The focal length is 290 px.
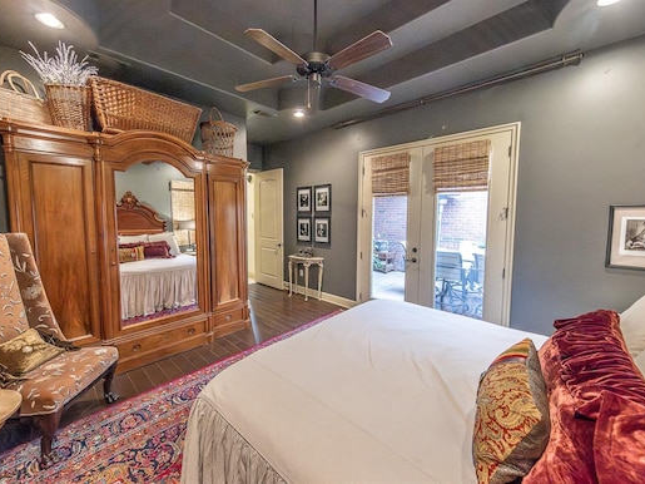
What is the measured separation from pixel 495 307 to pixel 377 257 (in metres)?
1.49

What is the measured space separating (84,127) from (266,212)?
3.50 m

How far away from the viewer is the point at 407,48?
2.76 metres

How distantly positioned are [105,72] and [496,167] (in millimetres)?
3863

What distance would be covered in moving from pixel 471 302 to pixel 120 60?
412 centimetres

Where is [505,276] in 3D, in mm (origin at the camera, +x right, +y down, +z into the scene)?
(1847, 350, 2981)

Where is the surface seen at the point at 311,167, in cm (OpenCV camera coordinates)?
(-20, -123, 473)

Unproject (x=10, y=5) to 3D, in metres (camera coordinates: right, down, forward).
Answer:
(-1.98, -1.49, 1.73)

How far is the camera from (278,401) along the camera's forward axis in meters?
1.16

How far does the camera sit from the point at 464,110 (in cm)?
315

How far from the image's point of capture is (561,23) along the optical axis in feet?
6.98

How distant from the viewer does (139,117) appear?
2432 mm

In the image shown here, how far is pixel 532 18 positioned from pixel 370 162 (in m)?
2.05

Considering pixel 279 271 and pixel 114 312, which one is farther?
pixel 279 271

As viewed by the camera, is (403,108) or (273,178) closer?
(403,108)

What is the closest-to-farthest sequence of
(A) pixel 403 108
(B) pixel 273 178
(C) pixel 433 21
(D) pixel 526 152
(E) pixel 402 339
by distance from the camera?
(E) pixel 402 339, (C) pixel 433 21, (D) pixel 526 152, (A) pixel 403 108, (B) pixel 273 178

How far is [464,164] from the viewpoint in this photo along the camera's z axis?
314cm

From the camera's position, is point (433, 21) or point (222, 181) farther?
point (222, 181)

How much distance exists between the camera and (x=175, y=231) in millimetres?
2821

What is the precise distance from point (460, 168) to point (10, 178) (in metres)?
3.87

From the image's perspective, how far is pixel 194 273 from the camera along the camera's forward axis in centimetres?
295

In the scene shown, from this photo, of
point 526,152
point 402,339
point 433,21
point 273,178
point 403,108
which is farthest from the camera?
point 273,178

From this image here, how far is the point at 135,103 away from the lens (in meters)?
2.38
